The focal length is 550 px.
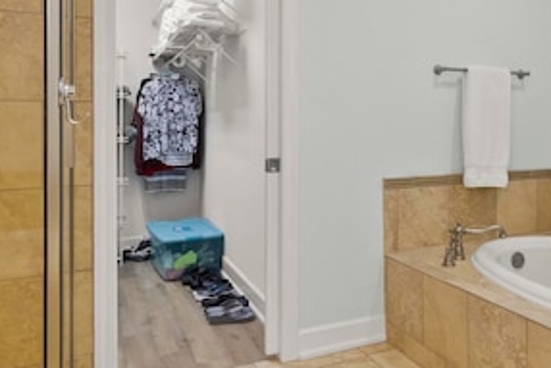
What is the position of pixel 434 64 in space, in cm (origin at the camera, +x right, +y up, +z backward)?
(80, 60, -264)

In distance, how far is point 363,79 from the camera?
2536mm

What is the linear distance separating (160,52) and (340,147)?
84.5 inches

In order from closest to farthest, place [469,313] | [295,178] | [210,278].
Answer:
[469,313] → [295,178] → [210,278]

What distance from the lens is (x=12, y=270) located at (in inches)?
77.0

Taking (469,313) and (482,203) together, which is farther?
(482,203)

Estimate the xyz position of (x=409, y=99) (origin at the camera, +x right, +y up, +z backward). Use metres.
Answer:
(0.66, 0.42, -2.62)

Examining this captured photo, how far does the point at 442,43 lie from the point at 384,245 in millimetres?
1053

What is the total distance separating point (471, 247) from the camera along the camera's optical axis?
266 cm

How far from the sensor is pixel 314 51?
245 cm

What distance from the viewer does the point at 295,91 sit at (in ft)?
7.98

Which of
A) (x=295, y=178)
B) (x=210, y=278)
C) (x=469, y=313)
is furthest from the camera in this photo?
(x=210, y=278)

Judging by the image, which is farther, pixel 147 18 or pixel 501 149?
pixel 147 18

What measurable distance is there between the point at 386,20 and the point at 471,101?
60 centimetres

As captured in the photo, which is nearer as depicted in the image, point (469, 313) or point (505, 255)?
point (469, 313)

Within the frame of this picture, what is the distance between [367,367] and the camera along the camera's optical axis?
8.12 feet

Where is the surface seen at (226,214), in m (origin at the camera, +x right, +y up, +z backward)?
(-0.30, -0.19, -3.99)

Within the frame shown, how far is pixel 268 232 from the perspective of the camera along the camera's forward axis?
8.47 ft

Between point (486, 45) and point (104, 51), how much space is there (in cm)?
183

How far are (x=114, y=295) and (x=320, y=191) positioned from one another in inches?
35.6

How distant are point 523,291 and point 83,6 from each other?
192 centimetres

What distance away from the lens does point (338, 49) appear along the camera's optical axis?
2482 mm

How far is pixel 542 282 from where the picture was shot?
254 cm
